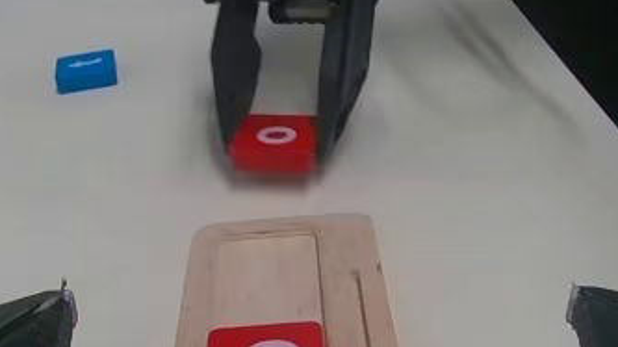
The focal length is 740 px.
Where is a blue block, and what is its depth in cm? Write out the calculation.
Position in the image: (90, 71)
Edges: (54, 77), (116, 66)
Apparent size = √((116 − 54)² + (77 − 66)²) = 63 px
Real size ≈ 3.1 cm
Depth = focal length × real size ÷ apparent size = 740 × 3.1 ÷ 63 = 36.4 cm
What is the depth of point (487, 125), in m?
0.303
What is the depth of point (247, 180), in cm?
28.2
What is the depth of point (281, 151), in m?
0.270
